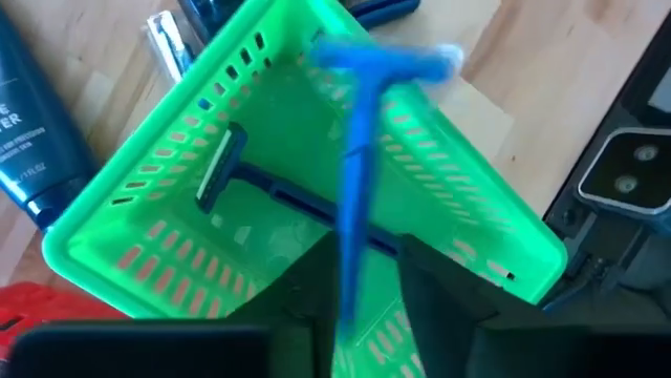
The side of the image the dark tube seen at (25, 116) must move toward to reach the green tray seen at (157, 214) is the right.
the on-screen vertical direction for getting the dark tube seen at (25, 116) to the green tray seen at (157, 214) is down
